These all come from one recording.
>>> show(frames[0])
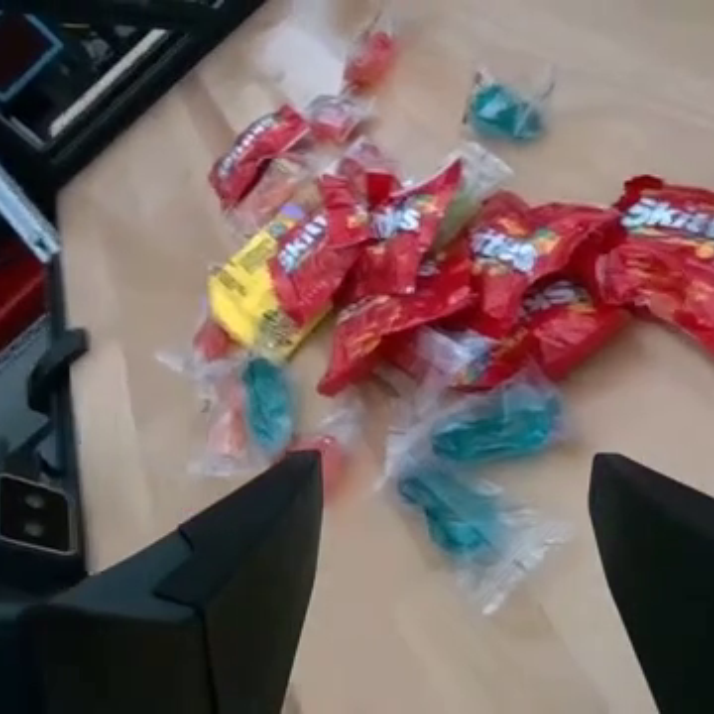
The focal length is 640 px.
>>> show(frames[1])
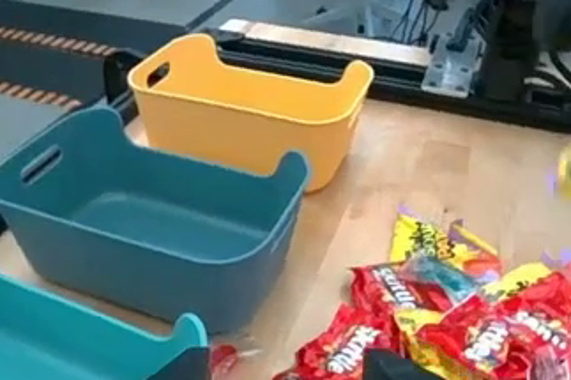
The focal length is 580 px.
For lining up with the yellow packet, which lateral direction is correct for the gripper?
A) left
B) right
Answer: B
